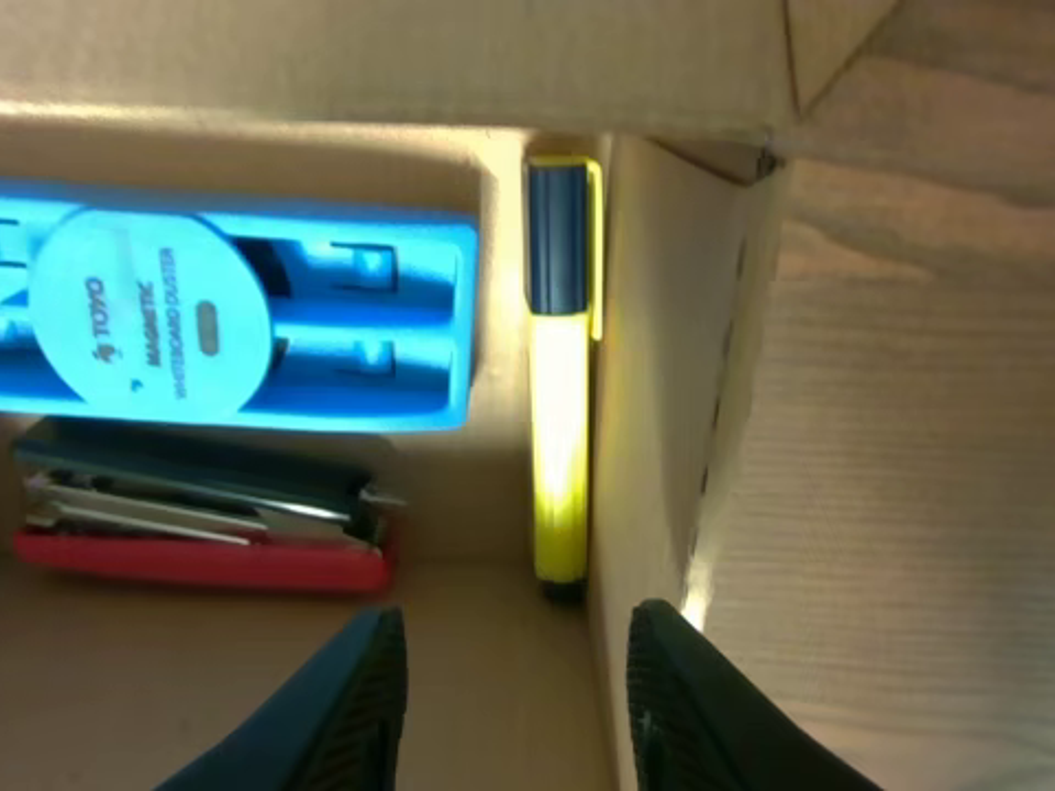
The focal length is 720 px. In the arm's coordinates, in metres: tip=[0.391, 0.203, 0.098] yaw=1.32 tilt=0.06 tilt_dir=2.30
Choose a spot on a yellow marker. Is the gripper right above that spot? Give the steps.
Yellow marker: pixel (565, 176)
Spot straight below the gripper: (501, 379)
Offset right in the image ≈ 0.013 m
Offset up in the image ≈ 0.053 m
Image right, in the arm's axes = (cos(yaw), sin(yaw)) = (cos(1.32), sin(1.32)) = (0.248, 0.969)
Image up, in the arm's axes = (-sin(yaw), cos(yaw)) = (-0.969, 0.248)
Move = offset right × image right + offset up × image up = 0.013 × (0.248, 0.969) + 0.053 × (-0.969, 0.248) = (-0.048, 0.026) m
Target = tip + move = (0.391, 0.203) + (-0.048, 0.026) = (0.343, 0.229) m
Distance to move = √((-0.048)² + 0.026²) = 0.055 m
Lined up (within 0.02 m)? 0.055 ≥ 0.02, so no
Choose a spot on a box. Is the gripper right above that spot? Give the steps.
Box: pixel (14, 677)
Spot straight below the gripper: (501, 379)
Offset right in the image ≈ -0.120 m
Offset up in the image ≈ -0.062 m
Image right, in the arm's axes = (cos(yaw), sin(yaw)) = (cos(1.32), sin(1.32)) = (0.248, 0.969)
Image up, in the arm's axes = (-sin(yaw), cos(yaw)) = (-0.969, 0.248)
Move = offset right × image right + offset up × image up = -0.120 × (0.248, 0.969) + (-0.062) × (-0.969, 0.248) = (0.030, -0.132) m
Target = tip + move = (0.391, 0.203) + (0.030, -0.132) = (0.421, 0.071) m
Distance to move = √(0.030² + (-0.132)²) = 0.135 m
Lined up (within 0.02 m)? 0.135 ≥ 0.02, so no
